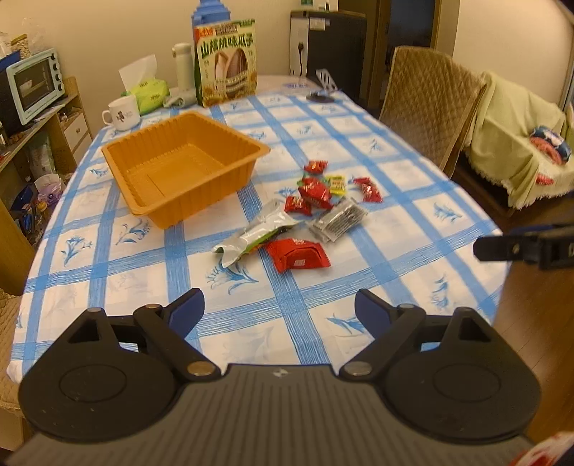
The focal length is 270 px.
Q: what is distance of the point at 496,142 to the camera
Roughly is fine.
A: Approximately 137 centimeters.
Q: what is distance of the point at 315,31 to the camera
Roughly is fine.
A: Approximately 94 centimeters.
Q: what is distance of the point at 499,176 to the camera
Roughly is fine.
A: Approximately 143 centimeters.
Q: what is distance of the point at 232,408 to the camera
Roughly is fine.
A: Approximately 5 centimeters.
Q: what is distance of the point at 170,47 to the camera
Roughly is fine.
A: Approximately 107 centimeters.
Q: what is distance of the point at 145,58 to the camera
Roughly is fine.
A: Approximately 63 centimeters.
